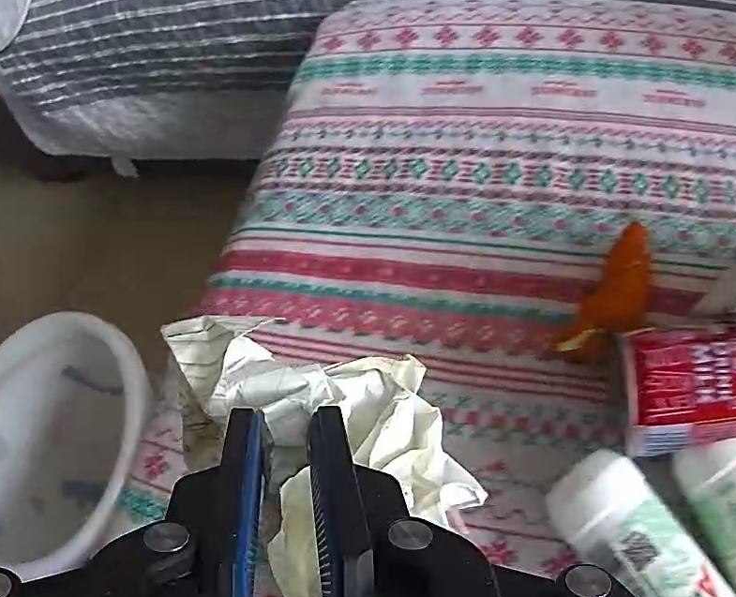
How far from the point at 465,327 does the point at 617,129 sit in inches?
5.88

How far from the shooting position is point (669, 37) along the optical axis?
0.32 m

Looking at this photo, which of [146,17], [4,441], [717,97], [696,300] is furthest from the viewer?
[146,17]

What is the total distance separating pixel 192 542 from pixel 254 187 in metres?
0.30

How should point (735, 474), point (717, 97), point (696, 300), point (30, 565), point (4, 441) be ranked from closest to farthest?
point (735, 474)
point (696, 300)
point (30, 565)
point (717, 97)
point (4, 441)

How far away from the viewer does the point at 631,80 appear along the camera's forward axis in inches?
12.32

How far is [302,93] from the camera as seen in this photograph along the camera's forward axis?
382 mm

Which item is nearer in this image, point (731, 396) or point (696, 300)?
point (731, 396)

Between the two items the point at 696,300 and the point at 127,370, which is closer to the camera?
the point at 696,300

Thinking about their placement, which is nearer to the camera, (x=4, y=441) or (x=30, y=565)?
(x=30, y=565)

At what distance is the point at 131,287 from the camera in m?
0.78

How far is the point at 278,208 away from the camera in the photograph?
334 mm

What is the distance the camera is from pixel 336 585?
0.07 metres

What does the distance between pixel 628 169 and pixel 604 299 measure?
0.09 m

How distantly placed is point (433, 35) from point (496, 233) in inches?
6.50

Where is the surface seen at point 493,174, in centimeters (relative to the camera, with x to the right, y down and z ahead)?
(7.0, -6.7, 30.7)

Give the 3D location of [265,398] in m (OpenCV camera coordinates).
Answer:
(-0.024, 0.024, 0.134)

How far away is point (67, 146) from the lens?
0.75 metres

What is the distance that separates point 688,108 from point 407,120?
17.6cm

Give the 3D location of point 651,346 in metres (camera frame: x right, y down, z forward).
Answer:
(0.102, 0.018, 0.190)

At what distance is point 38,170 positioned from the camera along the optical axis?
0.92m

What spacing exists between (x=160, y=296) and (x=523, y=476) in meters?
0.63

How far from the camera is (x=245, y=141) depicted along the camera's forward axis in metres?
0.65
